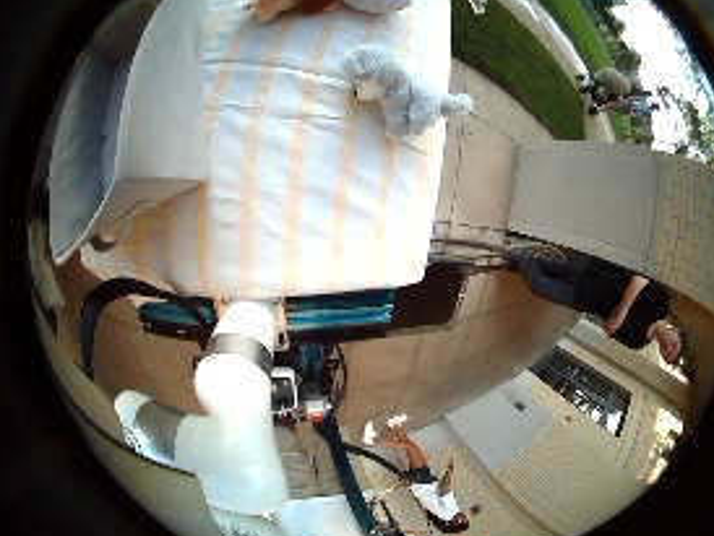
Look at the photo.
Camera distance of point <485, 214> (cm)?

123.5 cm

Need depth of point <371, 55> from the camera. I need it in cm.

13.7 cm

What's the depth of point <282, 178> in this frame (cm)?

23.1 cm

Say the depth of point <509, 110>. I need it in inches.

37.7 in

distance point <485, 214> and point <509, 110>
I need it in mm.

953 mm

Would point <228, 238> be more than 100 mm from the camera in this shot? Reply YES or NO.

YES

